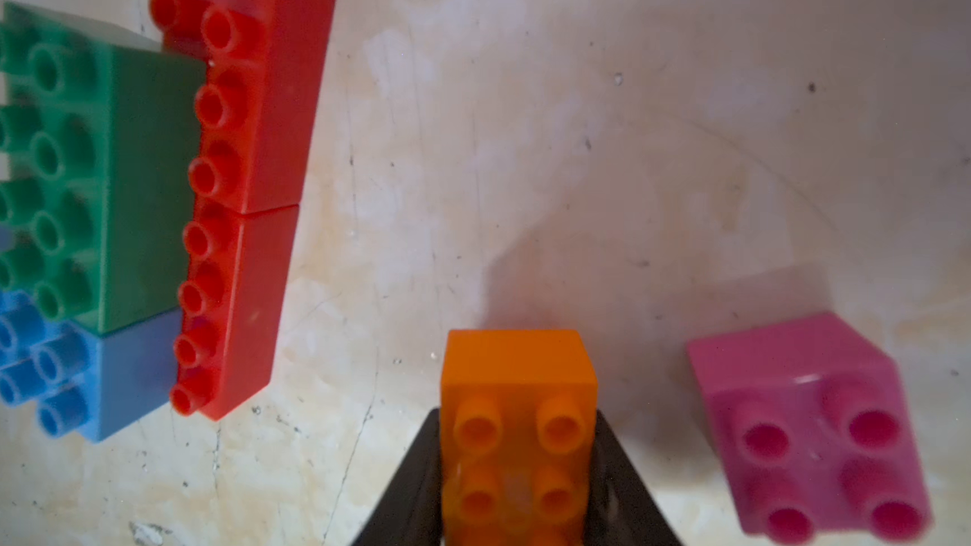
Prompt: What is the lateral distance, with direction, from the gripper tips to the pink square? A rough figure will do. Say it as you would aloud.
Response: Right two inches.

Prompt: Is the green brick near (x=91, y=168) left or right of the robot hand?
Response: Left.

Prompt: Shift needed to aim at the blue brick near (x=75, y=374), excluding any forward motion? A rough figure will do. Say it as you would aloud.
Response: Left four inches / up one inch.

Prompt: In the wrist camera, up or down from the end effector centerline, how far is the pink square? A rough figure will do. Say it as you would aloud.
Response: Up one inch.

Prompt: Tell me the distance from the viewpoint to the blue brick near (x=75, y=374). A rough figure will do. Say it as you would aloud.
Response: Four inches.

